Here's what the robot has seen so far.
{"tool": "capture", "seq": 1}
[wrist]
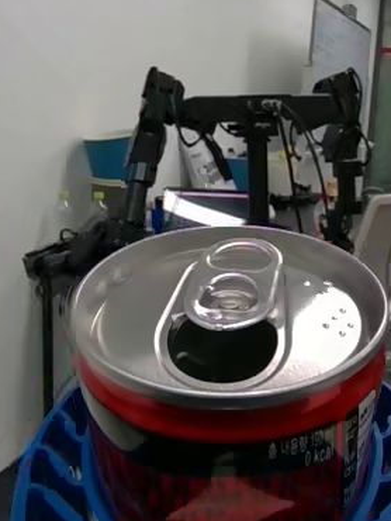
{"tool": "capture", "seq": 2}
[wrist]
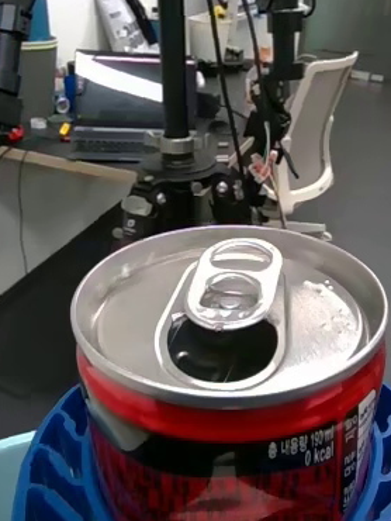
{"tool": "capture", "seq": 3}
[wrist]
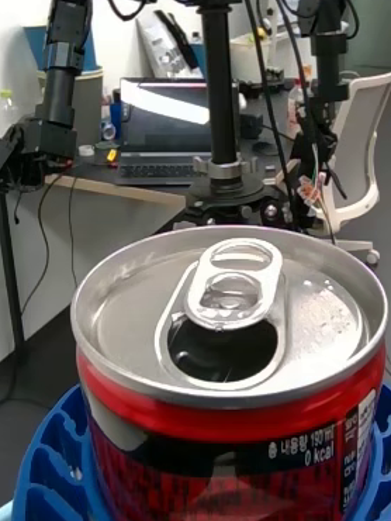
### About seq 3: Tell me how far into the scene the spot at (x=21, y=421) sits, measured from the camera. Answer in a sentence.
The range from the camera to the spot at (x=21, y=421) is 172 centimetres.

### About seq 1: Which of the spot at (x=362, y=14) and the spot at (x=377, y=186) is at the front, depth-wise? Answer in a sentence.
Depth-wise, of the spot at (x=362, y=14) and the spot at (x=377, y=186), the nearer is the spot at (x=362, y=14).

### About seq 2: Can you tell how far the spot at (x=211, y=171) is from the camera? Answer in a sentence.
From where the picture was taken, the spot at (x=211, y=171) is about 68 centimetres away.

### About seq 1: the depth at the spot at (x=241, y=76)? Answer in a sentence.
The depth at the spot at (x=241, y=76) is 295 centimetres.

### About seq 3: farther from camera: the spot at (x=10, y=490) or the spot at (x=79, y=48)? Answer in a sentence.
Looking at the spot at (x=10, y=490) and the spot at (x=79, y=48), the one further back is the spot at (x=10, y=490).

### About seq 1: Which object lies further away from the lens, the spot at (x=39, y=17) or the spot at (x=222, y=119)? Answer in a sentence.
Between the spot at (x=39, y=17) and the spot at (x=222, y=119), the greater distance from the camera belongs to the spot at (x=39, y=17).

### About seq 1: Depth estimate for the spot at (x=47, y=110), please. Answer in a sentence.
As far as I can tell, the spot at (x=47, y=110) is 172 centimetres from the camera.

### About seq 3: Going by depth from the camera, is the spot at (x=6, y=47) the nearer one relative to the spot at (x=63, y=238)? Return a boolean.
True

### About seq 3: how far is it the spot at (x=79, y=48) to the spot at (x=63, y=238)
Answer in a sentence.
Taking depth into account, the spot at (x=79, y=48) and the spot at (x=63, y=238) are 153 centimetres apart.

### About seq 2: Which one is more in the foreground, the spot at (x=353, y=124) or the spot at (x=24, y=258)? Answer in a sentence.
Between the spot at (x=353, y=124) and the spot at (x=24, y=258), the one more in the foreground is the spot at (x=24, y=258).

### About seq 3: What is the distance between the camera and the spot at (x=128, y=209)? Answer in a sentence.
From where the picture was taken, the spot at (x=128, y=209) is about 243 centimetres away.

